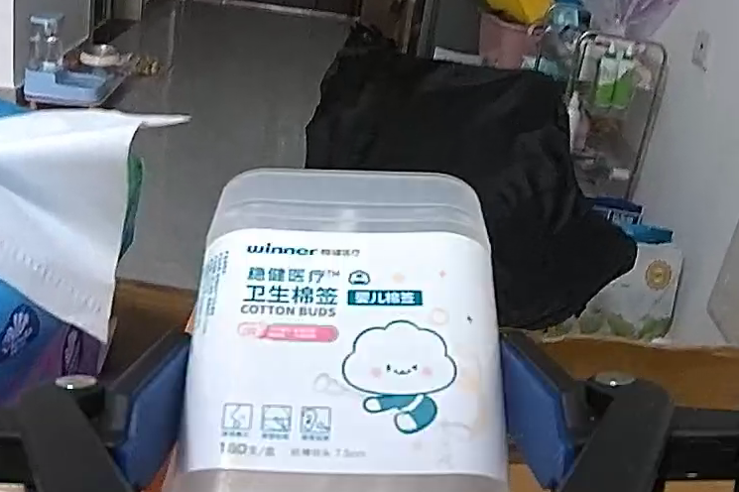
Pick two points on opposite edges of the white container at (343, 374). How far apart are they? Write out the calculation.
Actual size: about 5.5 cm
Edges: (190, 360), (498, 360)
Size in pixels = 498 - 190 = 308 px
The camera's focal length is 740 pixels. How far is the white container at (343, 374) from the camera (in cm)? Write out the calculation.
Depth = focal length * actual size / size in pixels = 740 * 5.5 / 308 = 13.2 cm
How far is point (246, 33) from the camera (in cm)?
390.3
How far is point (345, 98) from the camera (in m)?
1.334
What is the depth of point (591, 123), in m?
1.814
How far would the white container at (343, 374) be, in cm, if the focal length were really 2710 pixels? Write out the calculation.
Depth = focal length * actual size / size in pixels = 2710 * 5.5 / 308 = 48.4 cm
